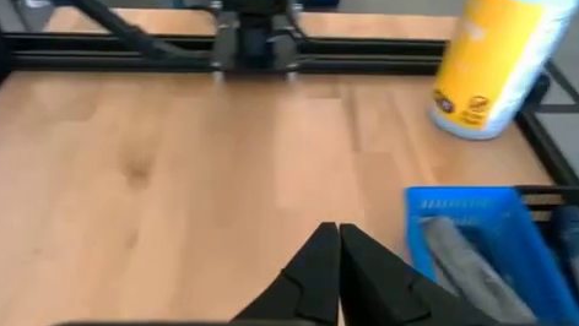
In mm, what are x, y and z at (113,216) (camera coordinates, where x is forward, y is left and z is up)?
(417, 182, -56)

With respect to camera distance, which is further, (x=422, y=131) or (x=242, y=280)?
(x=422, y=131)

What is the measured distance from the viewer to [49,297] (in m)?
0.355

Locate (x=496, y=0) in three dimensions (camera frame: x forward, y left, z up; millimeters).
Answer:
(394, -208, 163)

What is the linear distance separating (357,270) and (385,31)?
2.169ft

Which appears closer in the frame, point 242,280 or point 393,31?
point 242,280

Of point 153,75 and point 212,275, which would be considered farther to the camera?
point 153,75

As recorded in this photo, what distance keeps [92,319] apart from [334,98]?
0.392m

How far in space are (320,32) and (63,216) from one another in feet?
1.531

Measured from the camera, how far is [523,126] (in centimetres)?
52.3

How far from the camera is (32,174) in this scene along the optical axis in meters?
0.451

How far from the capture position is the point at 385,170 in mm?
471

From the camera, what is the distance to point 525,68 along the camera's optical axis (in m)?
0.433

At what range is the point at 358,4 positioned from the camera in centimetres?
249.2

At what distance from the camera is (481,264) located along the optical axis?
36.1 cm

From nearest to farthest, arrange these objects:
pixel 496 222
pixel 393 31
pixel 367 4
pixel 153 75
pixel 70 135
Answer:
pixel 496 222, pixel 70 135, pixel 153 75, pixel 393 31, pixel 367 4

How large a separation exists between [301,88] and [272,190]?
19.2 cm

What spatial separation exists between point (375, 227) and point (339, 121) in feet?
0.554

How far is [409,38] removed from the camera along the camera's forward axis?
64.0 centimetres

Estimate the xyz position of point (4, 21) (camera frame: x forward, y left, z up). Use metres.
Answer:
(0.600, 0.418, 0.208)

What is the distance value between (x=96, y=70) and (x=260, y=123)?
26.2 cm

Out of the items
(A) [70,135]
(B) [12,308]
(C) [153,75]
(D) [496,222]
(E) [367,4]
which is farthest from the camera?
(E) [367,4]

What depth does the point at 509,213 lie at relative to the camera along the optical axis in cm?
37.9
